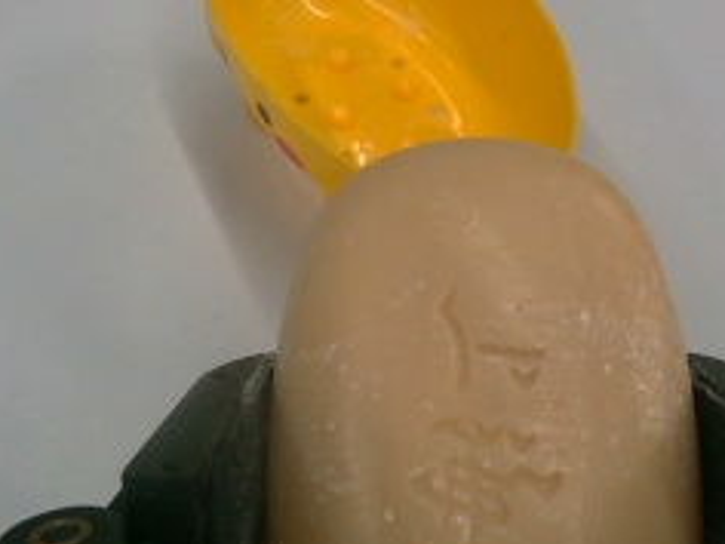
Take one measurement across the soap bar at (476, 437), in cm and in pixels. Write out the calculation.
Real span ~ 5.2 cm
Edge pixels: (271, 437), (692, 437)
Apparent span = 692 - 271 = 421 px
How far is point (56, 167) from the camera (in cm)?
20.1
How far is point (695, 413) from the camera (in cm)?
8.6
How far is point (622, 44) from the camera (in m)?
0.240
